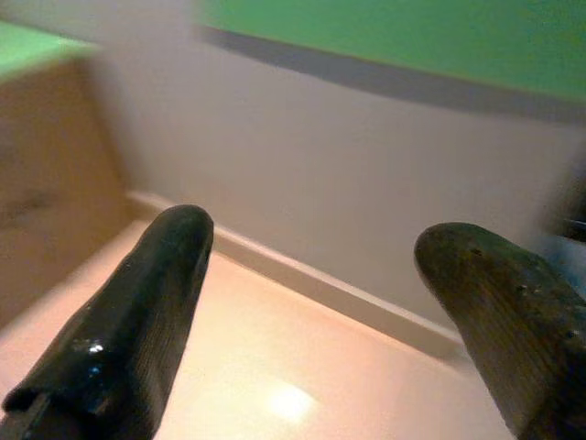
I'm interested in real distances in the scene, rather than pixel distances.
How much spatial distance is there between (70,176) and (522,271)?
1.075 metres

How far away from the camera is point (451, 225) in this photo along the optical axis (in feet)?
0.296

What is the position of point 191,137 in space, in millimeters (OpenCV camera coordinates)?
(-214, -166, 817)

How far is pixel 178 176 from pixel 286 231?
294mm

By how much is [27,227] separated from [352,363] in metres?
0.816

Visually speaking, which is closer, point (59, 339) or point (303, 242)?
point (59, 339)

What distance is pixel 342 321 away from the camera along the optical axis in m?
0.922

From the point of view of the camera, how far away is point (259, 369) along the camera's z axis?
845mm

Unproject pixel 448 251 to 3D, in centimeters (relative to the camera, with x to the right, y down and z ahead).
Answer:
(3.5, 0.8, 8.8)

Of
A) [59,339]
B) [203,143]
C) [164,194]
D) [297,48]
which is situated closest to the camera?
[59,339]

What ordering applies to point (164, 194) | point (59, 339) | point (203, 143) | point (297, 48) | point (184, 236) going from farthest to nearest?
1. point (164, 194)
2. point (203, 143)
3. point (297, 48)
4. point (184, 236)
5. point (59, 339)

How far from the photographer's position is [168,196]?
0.986 m

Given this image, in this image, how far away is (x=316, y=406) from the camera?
79.0 cm

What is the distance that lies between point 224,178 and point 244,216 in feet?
0.356

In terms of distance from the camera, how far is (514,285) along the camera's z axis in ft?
0.227

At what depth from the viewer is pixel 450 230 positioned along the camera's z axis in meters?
0.089

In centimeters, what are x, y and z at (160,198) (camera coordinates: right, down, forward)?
(-34.8, -4.5, 101.4)

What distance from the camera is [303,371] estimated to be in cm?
83.8

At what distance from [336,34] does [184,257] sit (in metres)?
0.516

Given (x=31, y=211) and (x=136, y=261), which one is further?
(x=31, y=211)

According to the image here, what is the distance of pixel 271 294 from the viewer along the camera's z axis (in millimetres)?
991

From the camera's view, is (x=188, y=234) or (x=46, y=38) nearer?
(x=188, y=234)
